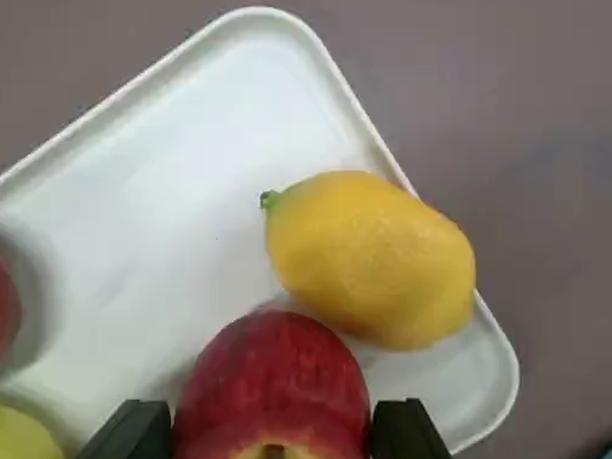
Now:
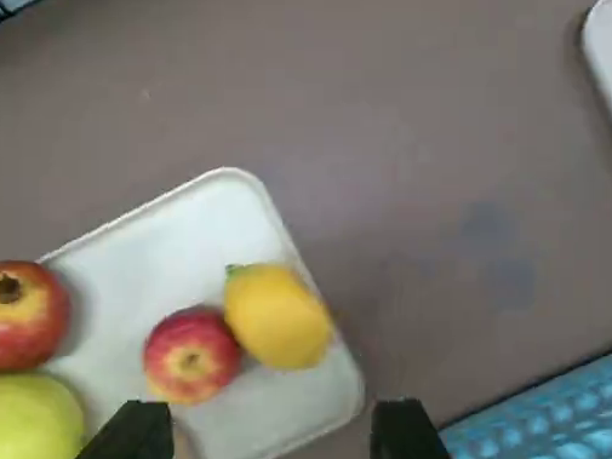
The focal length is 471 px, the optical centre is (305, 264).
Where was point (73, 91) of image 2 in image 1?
out of view
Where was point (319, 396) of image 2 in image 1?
[447, 392]
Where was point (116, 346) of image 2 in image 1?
[103, 344]
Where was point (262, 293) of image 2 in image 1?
[353, 216]
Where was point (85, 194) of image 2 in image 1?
[12, 91]
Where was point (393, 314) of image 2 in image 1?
[562, 241]
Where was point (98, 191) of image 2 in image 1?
[34, 83]
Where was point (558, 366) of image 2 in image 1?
out of view
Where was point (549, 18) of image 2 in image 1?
out of view
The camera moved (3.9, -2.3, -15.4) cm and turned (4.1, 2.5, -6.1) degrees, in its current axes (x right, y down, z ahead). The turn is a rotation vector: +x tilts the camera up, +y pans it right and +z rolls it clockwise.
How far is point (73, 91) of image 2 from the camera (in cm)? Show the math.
In image 1: out of view, so can't triangulate
Depth ≈ 35.9 cm
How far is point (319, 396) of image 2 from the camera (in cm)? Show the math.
In image 1: (447, 392)
Lens distortion: small
With the camera's turn undone = (447, 392) rotated by (-4.1, -2.5, 6.1) degrees = (412, 441)
Shift in x = 412 − 319 = 93 px
Pixels from centre = 412 − 305 = 107 px
Depth = (focal length × move right − pixels from centre × move ahead) ÷ shift = (471 × 3.9 − 107 × (-15.4)) ÷ 93 = (1836.9 − (-1647.8)) ÷ 93 = 3484.7 ÷ 93 = 37.5 cm
